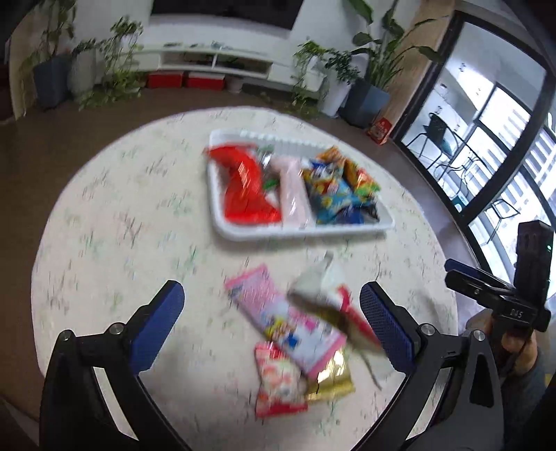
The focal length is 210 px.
In this photo, does the loose snack packets at pixel (295, 323) lie less than 0.33 m from the point the shot was taken from? Write 1 for yes and 0 for no.
1

Is it the case that point (219, 344) is closer to the camera than point (169, 84)? Write 1 for yes and 0 for no.
1

Tell me how far into the scene point (347, 272) sits, measured from the camera.
roughly 0.259 m

Find the real distance, not the image one, between the loose snack packets at pixel (295, 323) and point (238, 354).
roughly 0.063 m

Which is the more faraway one, point (413, 67) or point (238, 354)?
point (413, 67)

